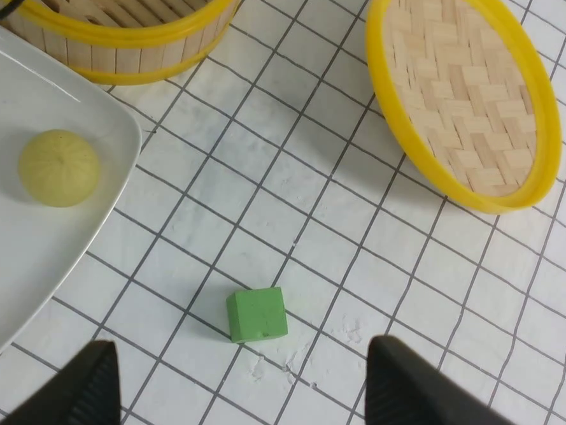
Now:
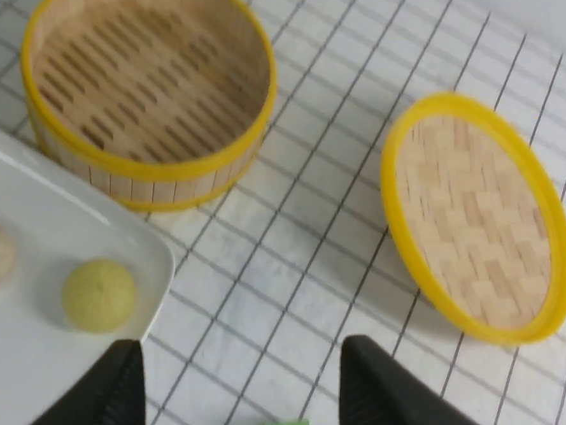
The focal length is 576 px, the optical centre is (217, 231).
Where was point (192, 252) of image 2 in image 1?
[161, 126]
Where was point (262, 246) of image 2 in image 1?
[237, 121]
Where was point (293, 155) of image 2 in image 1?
[271, 25]
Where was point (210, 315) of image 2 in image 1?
[180, 190]
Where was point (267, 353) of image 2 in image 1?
[240, 227]
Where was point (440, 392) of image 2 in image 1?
[416, 266]
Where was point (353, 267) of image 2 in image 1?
[332, 141]
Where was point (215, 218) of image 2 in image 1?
[185, 91]
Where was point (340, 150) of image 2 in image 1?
[323, 20]
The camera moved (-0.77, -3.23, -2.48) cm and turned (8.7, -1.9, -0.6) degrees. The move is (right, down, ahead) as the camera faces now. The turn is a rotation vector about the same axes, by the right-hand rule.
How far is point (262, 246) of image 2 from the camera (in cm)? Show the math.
Same point in image 1: (237, 121)
Lens distortion: small
With the camera's turn undone = (237, 121) rotated by (-8.7, 1.9, 0.6) degrees = (256, 210)
Shift in y = 210 − 246 = -36 px
Pixels from centre = 210 − 231 = -21 px
Depth = (focal length × move down − pixels from centre × move ahead) / shift = (576 × (-3.23) − (-21) × (-2.48)) / (-36) = (-1860.48 − 52.08) / (-36) = -1912.56 / (-36) = 53.1 cm
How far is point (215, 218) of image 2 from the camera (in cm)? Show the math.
Same point in image 1: (185, 91)
Lens distortion: small
With the camera's turn undone = (185, 91) rotated by (-8.7, 1.9, 0.6) degrees = (206, 181)
Shift in y = 181 − 218 = -37 px
Pixels from centre = 181 − 231 = -50 px
Depth = (focal length × move down − pixels from centre × move ahead) / shift = (576 × (-3.23) − (-50) × (-2.48)) / (-37) = (-1860.48 − 124) / (-37) = -1984.48 / (-37) = 53.6 cm
